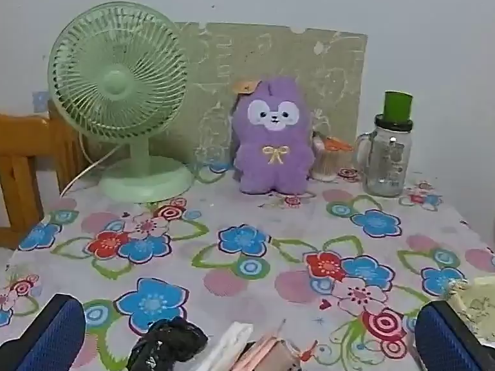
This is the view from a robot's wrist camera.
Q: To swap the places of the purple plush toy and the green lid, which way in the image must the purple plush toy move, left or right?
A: right
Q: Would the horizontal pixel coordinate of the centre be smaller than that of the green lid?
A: yes
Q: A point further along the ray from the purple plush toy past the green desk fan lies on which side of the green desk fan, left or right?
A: left
